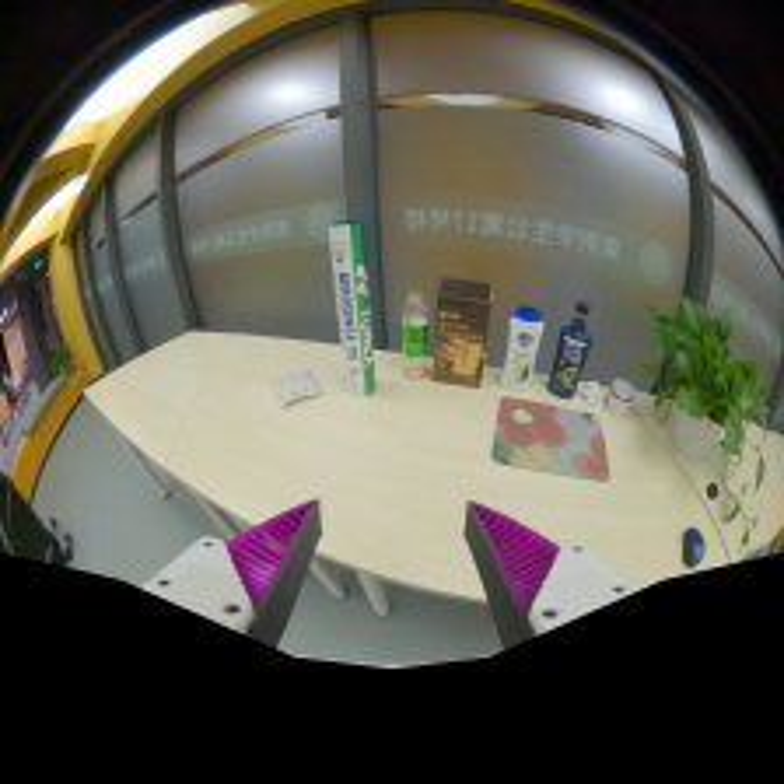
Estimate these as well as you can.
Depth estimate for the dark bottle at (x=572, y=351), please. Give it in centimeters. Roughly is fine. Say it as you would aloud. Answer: sixty centimetres
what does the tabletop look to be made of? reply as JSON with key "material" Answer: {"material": "light wood or wood laminate"}
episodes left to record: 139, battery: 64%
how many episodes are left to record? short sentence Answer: There are 139 episodes left to record.
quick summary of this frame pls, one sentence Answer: A gripper with two purple-padded fingers faces a pale table holding bottles, boxes, a floral mat and a potted plant, with frosted glass panels behind.
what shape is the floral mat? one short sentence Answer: It's a rectangle with rounded corners.
